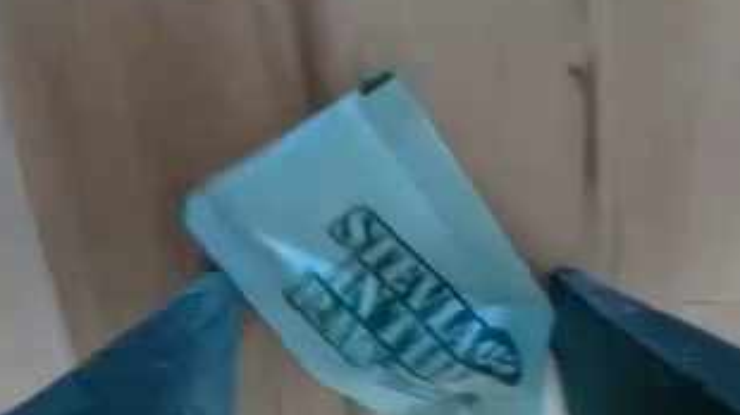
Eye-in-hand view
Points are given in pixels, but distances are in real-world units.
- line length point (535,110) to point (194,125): 3.9 centimeters.
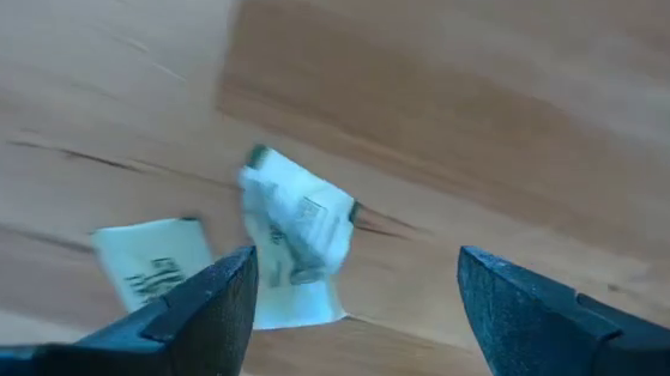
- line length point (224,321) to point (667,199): 12.0 centimeters.
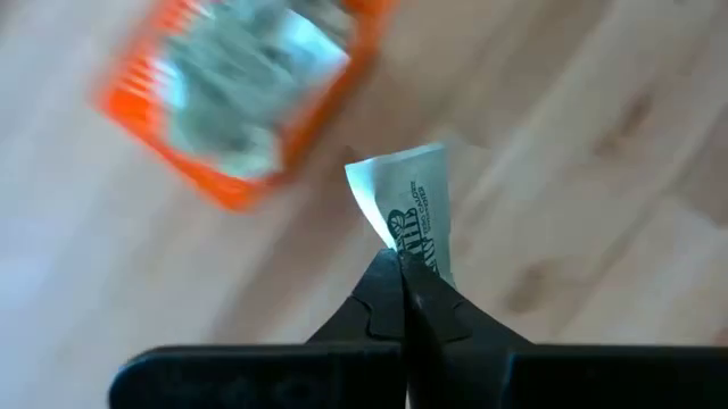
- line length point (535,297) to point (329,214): 13.9 centimeters.
